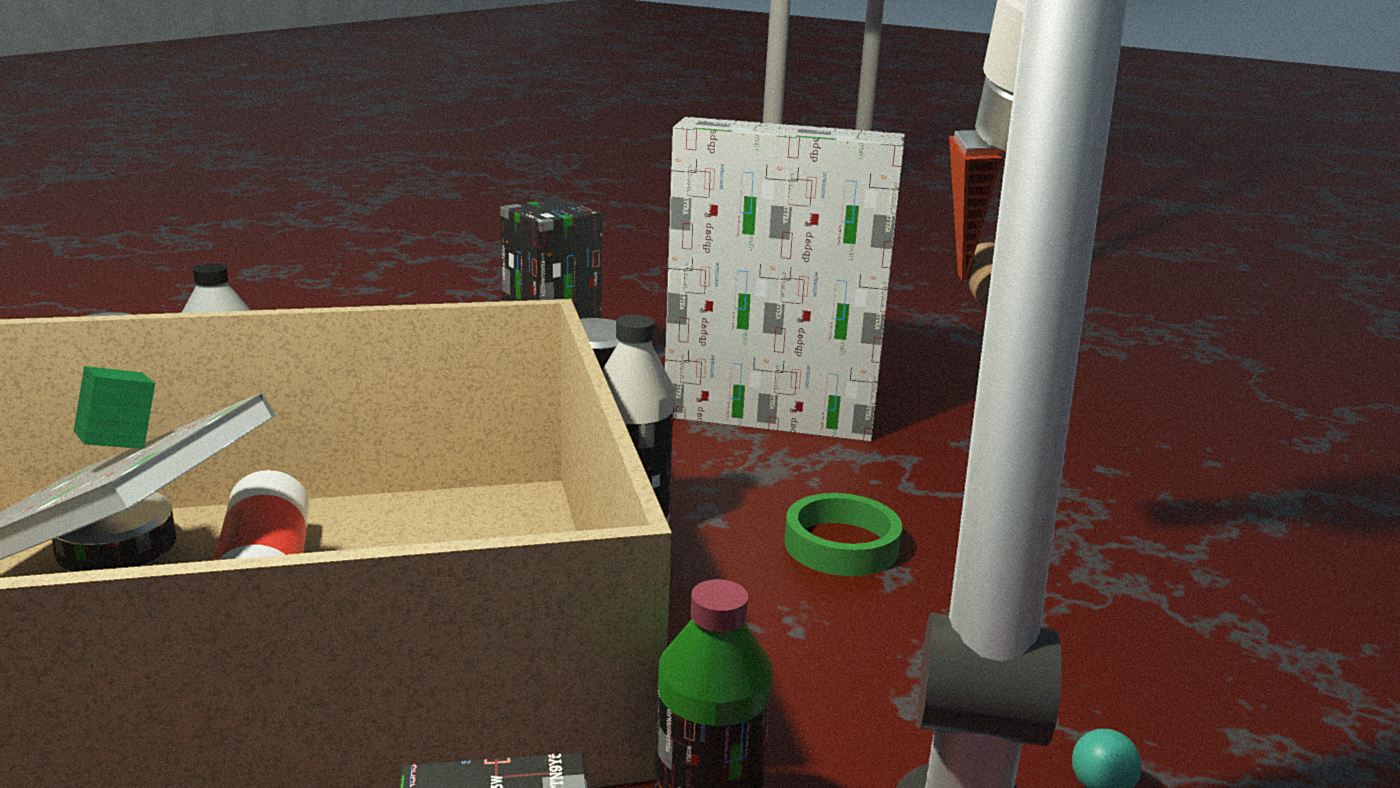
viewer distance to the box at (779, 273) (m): 1.119
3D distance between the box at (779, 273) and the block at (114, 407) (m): 0.582
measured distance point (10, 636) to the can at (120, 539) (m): 0.307
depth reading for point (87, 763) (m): 0.618
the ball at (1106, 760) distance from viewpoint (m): 0.696
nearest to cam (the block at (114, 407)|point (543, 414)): block at (114, 407)
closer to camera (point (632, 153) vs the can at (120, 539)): can at (120, 539)
